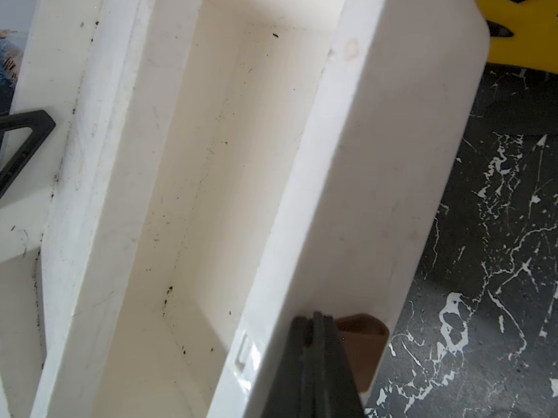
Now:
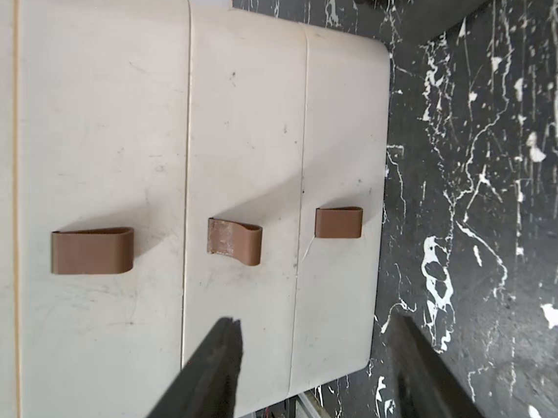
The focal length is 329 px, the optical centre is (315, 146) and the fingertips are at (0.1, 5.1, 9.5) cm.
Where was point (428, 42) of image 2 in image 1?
[504, 133]
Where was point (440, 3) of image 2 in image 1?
[539, 116]
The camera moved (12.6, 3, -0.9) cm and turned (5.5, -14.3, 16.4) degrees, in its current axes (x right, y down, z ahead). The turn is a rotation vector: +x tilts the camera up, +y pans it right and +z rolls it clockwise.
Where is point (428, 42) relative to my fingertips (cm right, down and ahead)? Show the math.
In image 1: (504, 133)
Lens distortion: small
With the camera's turn undone = (504, 133) rotated by (-5.5, 14.3, -16.4) degrees = (621, 88)
Shift in x = 621 − 428 = 193 px
Pixels from centre = 621 − 315 = 306 px
Depth = (focal length × move right − pixels from centre × move ahead) / shift = (329 × 12.6 − 306 × (-0.9)) / 193 = (4145.4 − (-275.4)) / 193 = 4420.8 / 193 = 22.9 cm
Right of the camera ≈ 7.9 cm
Down from the camera ≈ -6.8 cm
From the fingertips = (right, down, depth) − fingertips = (7.9, -6.8, 22.9) − (0.1, 5.1, 9.5) = (7.8, -11.9, 13.4) cm
Would the fingertips close on that exact spot? no
